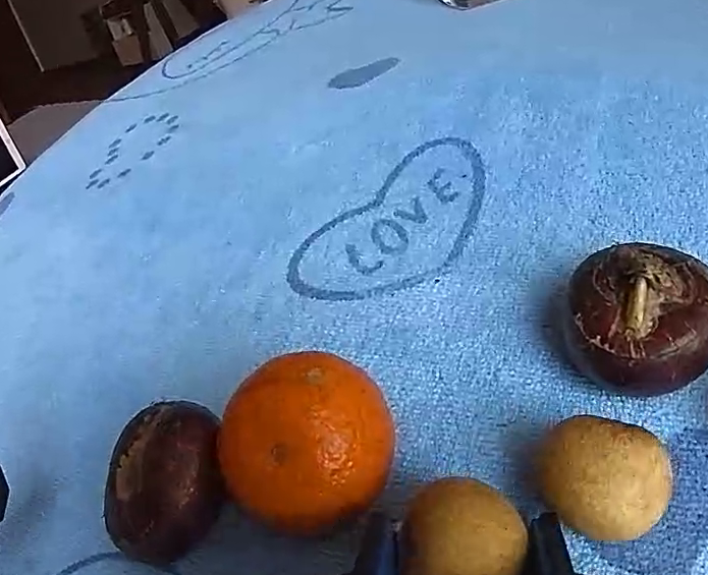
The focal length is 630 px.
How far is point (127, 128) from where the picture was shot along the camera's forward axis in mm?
354

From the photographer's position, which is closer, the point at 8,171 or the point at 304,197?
the point at 304,197

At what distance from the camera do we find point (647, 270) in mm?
129

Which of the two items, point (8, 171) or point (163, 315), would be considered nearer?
point (163, 315)

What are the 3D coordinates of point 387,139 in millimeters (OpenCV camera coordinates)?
(12, -59, 247)

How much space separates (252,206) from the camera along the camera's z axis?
246 millimetres

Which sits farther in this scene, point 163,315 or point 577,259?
point 163,315

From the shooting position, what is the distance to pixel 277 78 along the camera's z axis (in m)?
0.335

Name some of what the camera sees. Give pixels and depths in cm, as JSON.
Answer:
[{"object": "chestnut", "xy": [162, 479], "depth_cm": 13.4}]

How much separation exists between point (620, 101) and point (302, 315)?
0.485 feet

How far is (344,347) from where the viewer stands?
6.95 inches

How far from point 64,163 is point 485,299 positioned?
0.291m

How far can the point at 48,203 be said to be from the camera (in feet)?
1.045

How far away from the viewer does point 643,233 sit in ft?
0.559

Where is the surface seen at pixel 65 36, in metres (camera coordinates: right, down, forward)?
(-2.160, -1.884, 4.008)

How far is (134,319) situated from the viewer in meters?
0.221

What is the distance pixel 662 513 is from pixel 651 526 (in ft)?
0.043

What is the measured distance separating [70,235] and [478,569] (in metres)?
0.254
